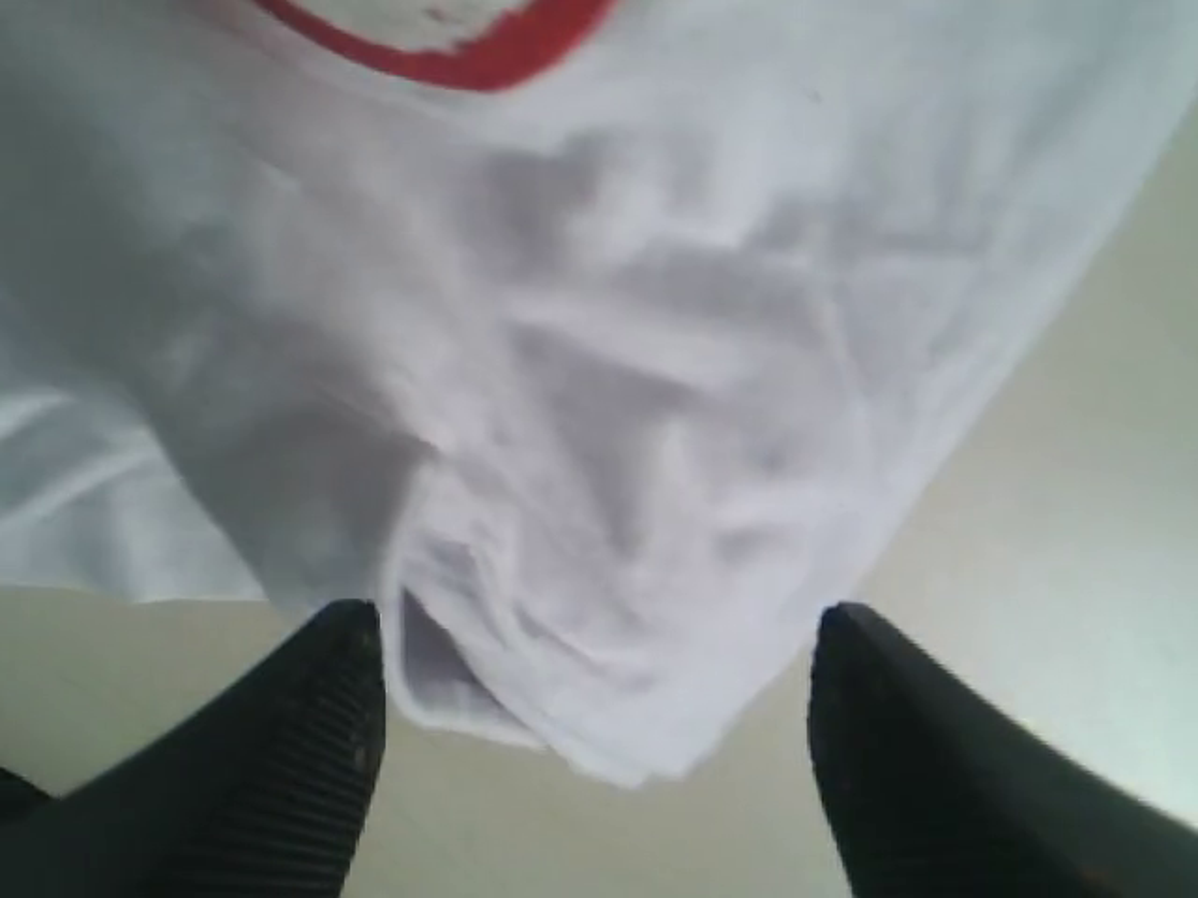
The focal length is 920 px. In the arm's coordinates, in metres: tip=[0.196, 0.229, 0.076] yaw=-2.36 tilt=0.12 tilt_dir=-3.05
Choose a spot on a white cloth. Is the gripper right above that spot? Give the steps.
White cloth: at (592, 457)
Where the gripper would land: (554, 405)
Offset right in the picture: about 0.009 m
Offset up in the picture: about -0.013 m
Picture right, in the arm's axes = (cos(yaw), sin(yaw)) = (cos(-2.36), sin(-2.36)) = (-0.710, -0.704)
Picture up, in the arm's axes = (-sin(yaw), cos(yaw)) = (0.704, -0.710)
Move = offset right * picture right + offset up * picture up = 0.009 * (-0.710, -0.704) + (-0.013) * (0.704, -0.710) = (-0.016, 0.003) m
New position = tip + move = (0.196, 0.229) + (-0.016, 0.003) = (0.180, 0.232) m
Distance to move = sqrt((-0.016)^2 + 0.003^2) = 0.016 m
Lined up (within 0.02 m)? 0.016 < 0.02, so yes
